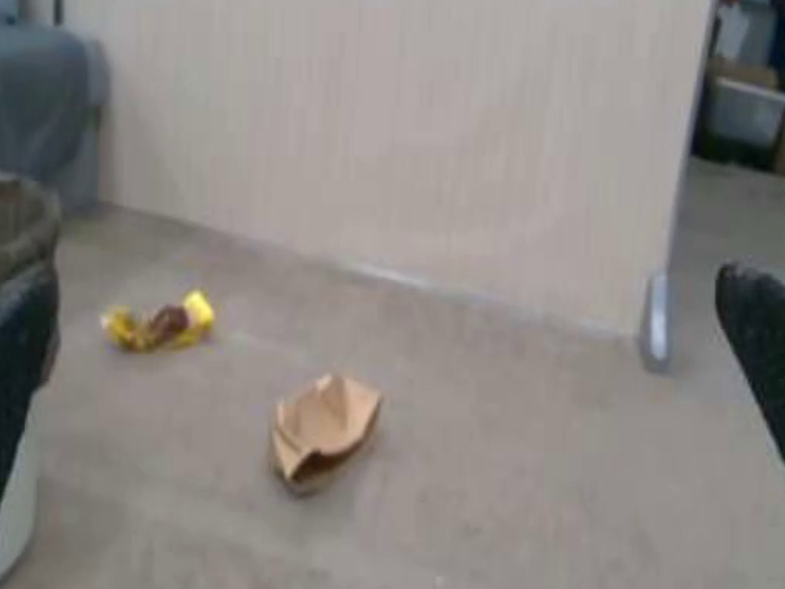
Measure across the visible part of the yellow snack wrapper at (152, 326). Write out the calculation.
Physical size ≈ 17.3 cm
Opposite edges: (107, 336), (213, 313)
Size in the image = √((213 - 107)² + (336 - 313)²) = 108 px
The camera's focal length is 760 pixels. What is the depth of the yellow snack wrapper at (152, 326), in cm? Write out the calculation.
Depth = focal length × physical size / size in the image = 760 × 17.3 / 108 = 121.7 cm
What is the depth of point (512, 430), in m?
1.098
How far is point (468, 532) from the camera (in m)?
0.860
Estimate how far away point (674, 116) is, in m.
1.412
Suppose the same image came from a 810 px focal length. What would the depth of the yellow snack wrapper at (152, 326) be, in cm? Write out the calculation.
Depth = focal length × physical size / size in the image = 810 × 17.3 / 108 = 129.8 cm
